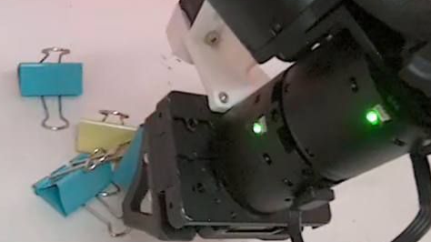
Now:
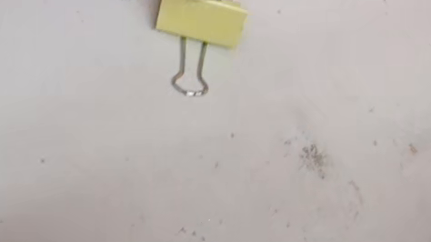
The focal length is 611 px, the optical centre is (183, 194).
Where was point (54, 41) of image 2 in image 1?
out of view
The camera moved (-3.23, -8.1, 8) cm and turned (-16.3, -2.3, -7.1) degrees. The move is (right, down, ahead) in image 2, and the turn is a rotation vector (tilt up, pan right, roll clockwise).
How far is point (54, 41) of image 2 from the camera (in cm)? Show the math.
Same point in image 1: out of view, so can't triangulate
Depth ≈ 34.5 cm
